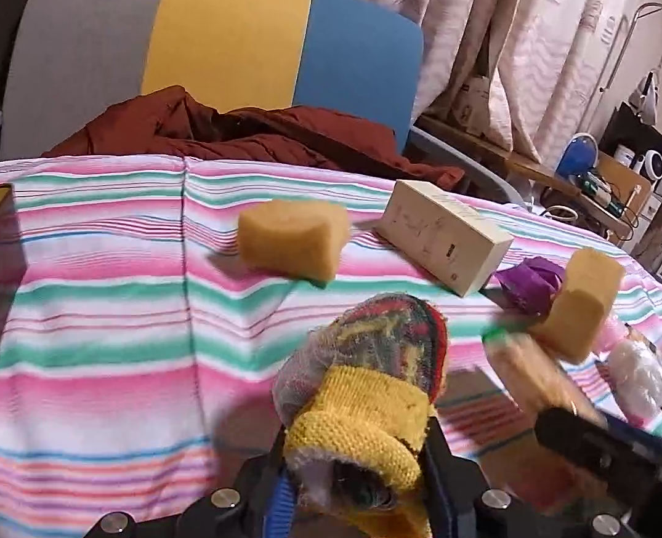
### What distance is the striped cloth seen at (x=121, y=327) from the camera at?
From the viewpoint of this photo, the striped cloth seen at (x=121, y=327) is 0.161 metres away.

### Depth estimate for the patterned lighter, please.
I'd need a view that shows the patterned lighter, and this one doesn't.

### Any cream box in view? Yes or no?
yes

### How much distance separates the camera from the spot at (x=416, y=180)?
The spot at (x=416, y=180) lies at roughly 0.559 metres from the camera.

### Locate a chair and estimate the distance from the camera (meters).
(x=220, y=61), 0.786 metres

